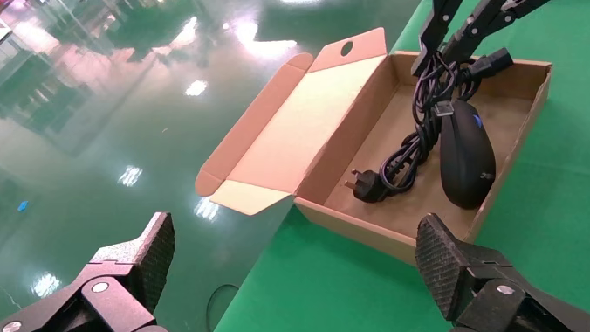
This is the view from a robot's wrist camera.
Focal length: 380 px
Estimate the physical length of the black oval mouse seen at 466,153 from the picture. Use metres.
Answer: 0.102
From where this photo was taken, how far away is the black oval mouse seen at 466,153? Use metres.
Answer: 0.336
